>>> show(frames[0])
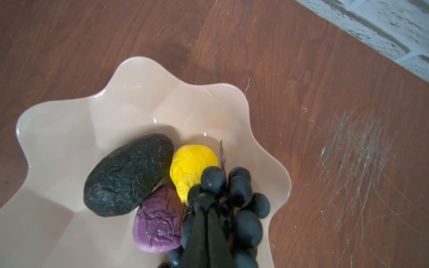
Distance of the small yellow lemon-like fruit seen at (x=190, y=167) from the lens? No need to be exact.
151 mm from the camera.
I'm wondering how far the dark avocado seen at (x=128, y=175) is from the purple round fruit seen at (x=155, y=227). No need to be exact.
Roughly 51 mm in a straight line.
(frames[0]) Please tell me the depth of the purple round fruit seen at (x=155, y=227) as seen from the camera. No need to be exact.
Around 137 mm.
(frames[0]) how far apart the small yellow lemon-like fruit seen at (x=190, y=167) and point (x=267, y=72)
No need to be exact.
Roughly 183 mm in a straight line.
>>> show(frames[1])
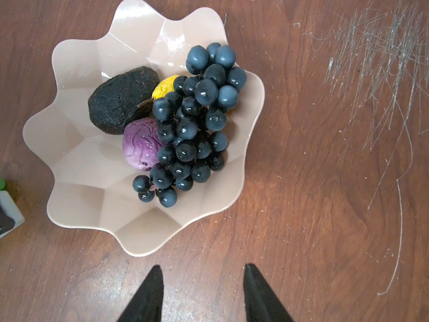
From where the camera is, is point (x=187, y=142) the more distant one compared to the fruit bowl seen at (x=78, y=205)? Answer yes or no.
No.
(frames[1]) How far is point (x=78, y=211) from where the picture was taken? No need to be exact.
Its depth is about 201 mm.
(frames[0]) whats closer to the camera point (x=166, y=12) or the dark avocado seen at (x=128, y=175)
That would be the dark avocado seen at (x=128, y=175).
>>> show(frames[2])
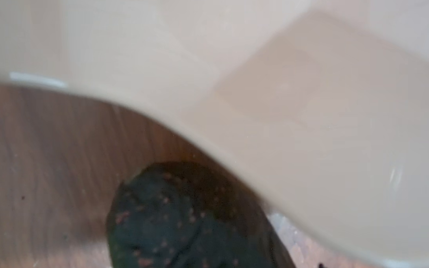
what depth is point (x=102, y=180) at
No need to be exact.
104 mm.
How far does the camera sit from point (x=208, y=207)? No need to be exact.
Estimated at 72 mm.
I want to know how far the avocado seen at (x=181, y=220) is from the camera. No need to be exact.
It's about 69 mm away.
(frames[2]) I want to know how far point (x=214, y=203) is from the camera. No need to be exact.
About 73 mm.
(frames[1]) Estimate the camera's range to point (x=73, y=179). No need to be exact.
Depth: 222 mm.
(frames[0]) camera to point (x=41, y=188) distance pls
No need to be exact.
Looks like 138 mm.
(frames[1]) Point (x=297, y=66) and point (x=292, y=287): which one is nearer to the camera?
Point (x=292, y=287) sits closer.
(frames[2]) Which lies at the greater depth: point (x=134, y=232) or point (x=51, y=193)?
Probably point (x=51, y=193).
